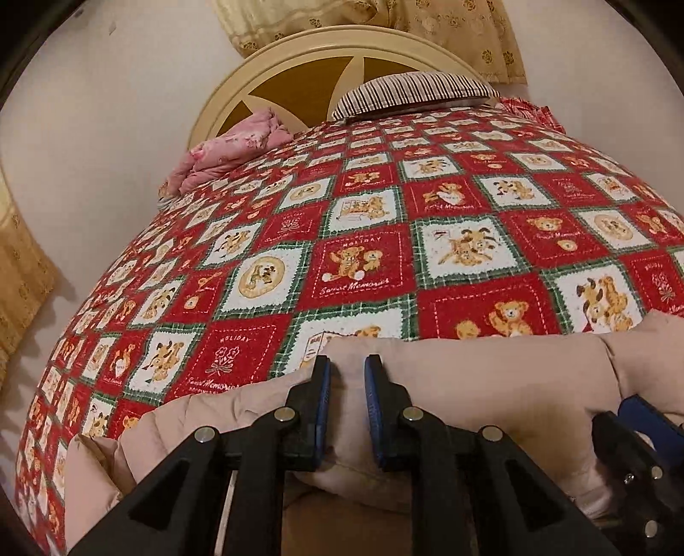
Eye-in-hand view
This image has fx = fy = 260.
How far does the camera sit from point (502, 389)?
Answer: 75 mm
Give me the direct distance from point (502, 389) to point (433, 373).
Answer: 27 mm
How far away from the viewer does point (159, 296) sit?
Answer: 288 mm
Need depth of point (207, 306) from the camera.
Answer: 229 mm
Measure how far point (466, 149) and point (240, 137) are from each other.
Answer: 824 mm
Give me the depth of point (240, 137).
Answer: 800 mm
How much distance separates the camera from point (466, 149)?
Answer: 338 mm
